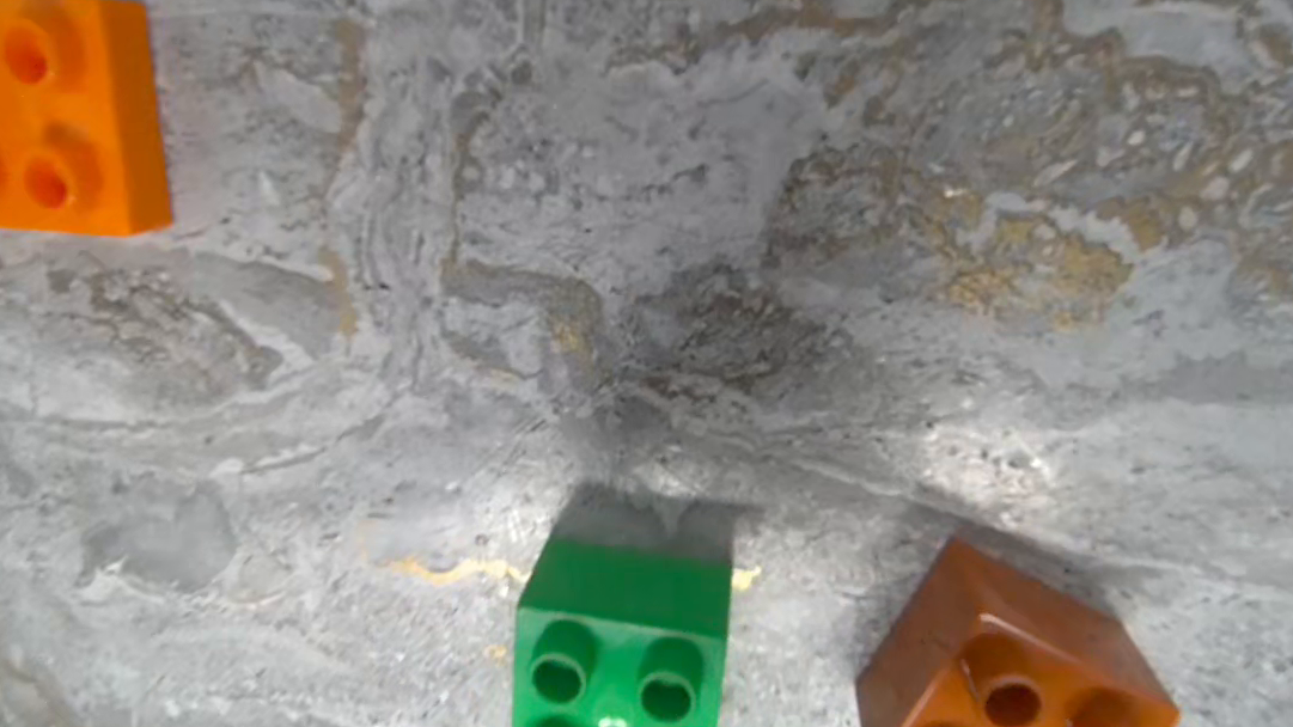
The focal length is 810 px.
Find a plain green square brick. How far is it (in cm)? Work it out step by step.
Position in the image: (621, 674)
Edge pixels: (514, 664), (722, 688)
Size in pixels = √((722 − 514)² + (688 − 664)²) = 209 px
True size ≈ 3.0 cm
Distance = focal length × true size / size in pixels = 810 × 3.0 / 209 = 11.6 cm
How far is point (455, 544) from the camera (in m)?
0.14
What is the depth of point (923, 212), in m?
0.12
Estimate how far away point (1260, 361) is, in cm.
11.6
